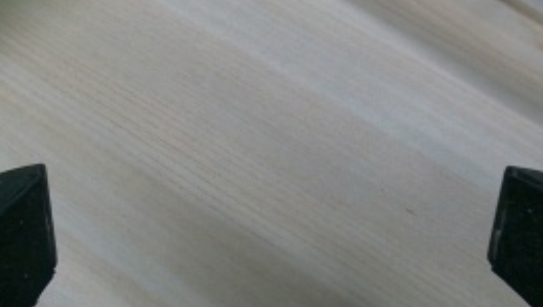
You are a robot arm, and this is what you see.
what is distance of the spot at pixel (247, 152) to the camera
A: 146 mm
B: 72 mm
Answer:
A: 146 mm
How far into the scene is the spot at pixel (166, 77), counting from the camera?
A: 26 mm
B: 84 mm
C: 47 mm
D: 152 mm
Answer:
D: 152 mm
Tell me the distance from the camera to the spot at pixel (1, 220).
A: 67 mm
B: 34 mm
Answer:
A: 67 mm
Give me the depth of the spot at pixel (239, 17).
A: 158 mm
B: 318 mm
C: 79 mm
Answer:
A: 158 mm
